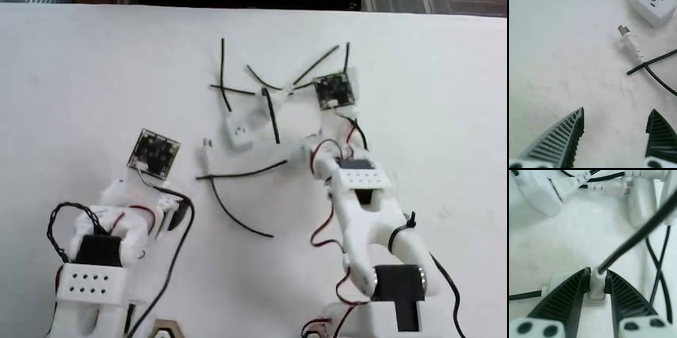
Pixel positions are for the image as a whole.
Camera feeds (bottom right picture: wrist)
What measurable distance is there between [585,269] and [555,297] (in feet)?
0.13

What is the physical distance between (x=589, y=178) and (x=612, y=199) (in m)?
0.03

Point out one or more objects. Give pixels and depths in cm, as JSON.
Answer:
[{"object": "white plug", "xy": [596, 287], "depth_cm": 12.5}]

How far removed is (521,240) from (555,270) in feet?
0.15

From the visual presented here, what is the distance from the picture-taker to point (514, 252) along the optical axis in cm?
16.3

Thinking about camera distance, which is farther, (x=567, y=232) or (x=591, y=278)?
(x=567, y=232)

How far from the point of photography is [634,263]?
16.6 centimetres

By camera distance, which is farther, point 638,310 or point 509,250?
point 509,250

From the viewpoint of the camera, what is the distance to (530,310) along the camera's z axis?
0.15m

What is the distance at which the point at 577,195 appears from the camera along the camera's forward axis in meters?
0.18

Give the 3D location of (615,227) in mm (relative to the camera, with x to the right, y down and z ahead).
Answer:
(25, -29, 173)

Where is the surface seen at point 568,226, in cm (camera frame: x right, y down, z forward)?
(-2.6, -2.9, 17.1)

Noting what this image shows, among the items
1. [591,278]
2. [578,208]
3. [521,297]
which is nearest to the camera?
[591,278]

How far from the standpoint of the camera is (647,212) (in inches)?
5.85

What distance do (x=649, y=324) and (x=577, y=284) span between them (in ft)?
0.18

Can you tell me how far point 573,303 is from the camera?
0.10m

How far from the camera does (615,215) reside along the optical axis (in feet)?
0.58

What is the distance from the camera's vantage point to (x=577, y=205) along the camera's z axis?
177mm
